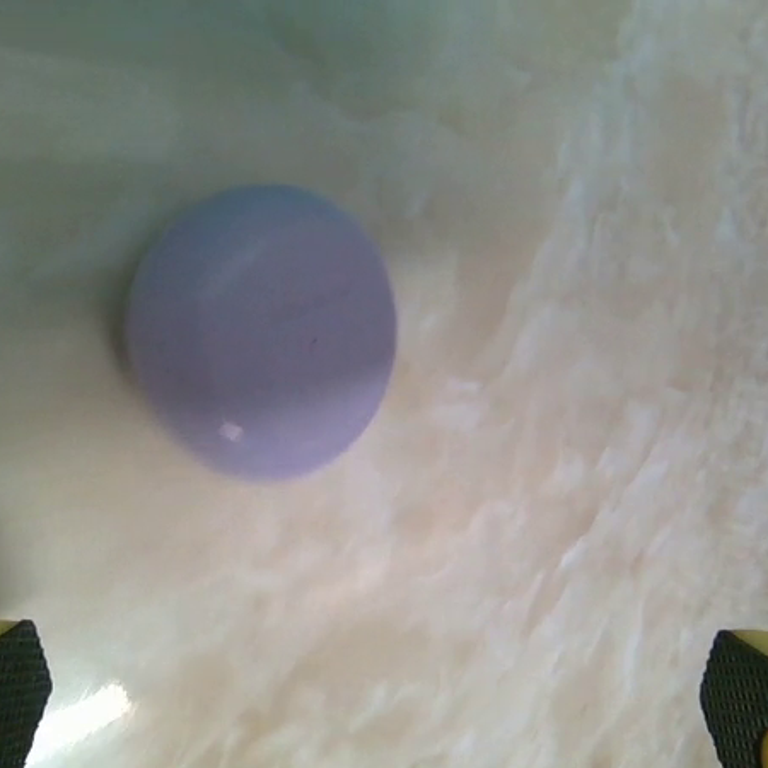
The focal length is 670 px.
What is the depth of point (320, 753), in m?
0.154
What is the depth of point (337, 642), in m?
0.153
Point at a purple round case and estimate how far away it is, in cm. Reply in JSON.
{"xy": [261, 330], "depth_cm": 10.1}
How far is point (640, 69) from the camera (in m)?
0.204
